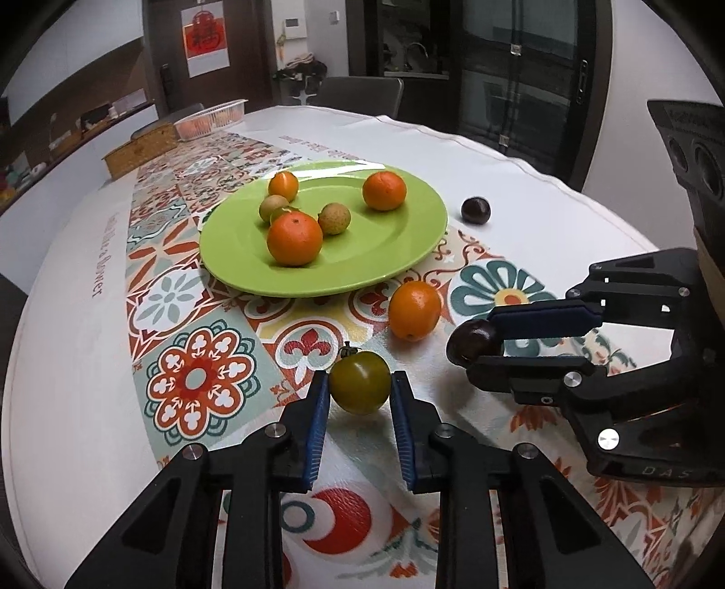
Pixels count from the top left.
The Euclidean distance from the green tomato located at 360,382 to the loose orange located at 415,311 measures 6 centimeters.
The Euclidean distance from the plum located at 474,340 to the green plate located at 408,254 measures 9 centimeters.
Straight-line distance, the spot at 364,340 to the spot at 296,157: 35 centimeters.
Along the camera's viewing axis, the green plate located at 408,254 is 19 centimeters out.
From the viewpoint of this photo, the loose orange located at 415,311 is 15 centimeters away.
The spot at 478,205 lies at roughly 23 centimeters from the camera.
Weighing the plum located at 474,340 against the spot at 409,432 for camera distance, the nearer is the spot at 409,432.
Measured from the camera, the spot at 231,418 is 13 centimeters away.
